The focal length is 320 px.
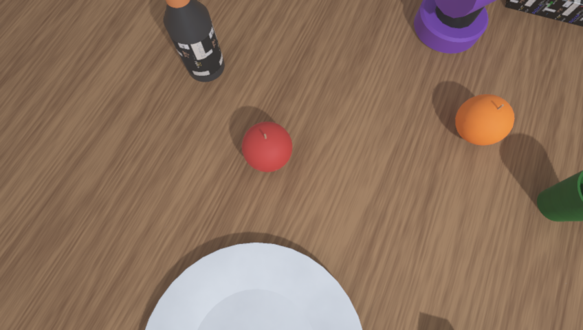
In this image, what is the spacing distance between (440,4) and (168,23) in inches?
15.16

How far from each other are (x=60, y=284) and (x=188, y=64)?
0.339 meters

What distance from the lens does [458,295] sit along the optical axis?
16.24 inches

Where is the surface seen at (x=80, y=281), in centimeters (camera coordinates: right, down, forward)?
(-27.4, 15.1, 41.6)

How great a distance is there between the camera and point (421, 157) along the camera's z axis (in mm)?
471

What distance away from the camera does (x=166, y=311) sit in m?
0.391

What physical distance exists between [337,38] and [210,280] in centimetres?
42.0

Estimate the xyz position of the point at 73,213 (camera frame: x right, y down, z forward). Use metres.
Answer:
(-0.301, 0.067, 0.443)

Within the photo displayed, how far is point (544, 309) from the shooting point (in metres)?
0.408

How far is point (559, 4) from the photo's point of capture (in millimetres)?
522

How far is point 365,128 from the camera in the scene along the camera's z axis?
19.09 inches

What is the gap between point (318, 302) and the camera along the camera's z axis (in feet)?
1.311

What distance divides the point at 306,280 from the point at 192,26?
13.82 inches

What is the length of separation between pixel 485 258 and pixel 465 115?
19.3 cm

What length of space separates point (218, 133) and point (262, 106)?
0.259 ft

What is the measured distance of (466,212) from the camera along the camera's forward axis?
44.6 centimetres

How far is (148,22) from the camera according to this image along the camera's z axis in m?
0.544

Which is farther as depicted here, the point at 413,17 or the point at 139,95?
the point at 413,17

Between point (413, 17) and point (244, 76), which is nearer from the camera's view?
point (244, 76)

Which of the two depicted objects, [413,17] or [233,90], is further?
[413,17]

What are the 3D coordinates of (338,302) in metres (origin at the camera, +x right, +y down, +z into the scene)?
(0.058, 0.169, 0.395)
